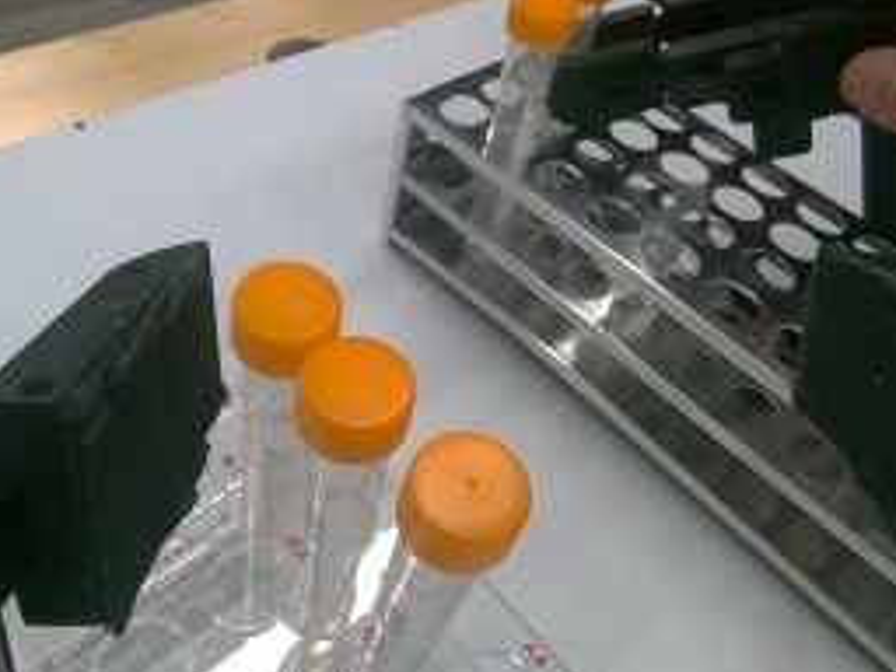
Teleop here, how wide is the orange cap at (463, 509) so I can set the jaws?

approx. 20 millimetres

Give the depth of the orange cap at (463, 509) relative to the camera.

approx. 118 millimetres

